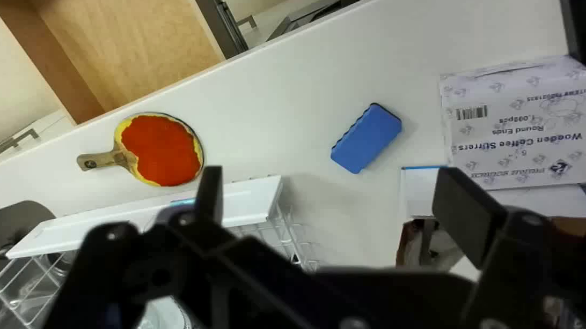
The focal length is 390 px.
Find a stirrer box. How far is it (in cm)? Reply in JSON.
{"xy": [514, 125], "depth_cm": 43.8}
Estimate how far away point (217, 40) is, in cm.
79.8
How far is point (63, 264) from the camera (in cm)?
94.7
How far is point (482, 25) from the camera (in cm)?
44.2
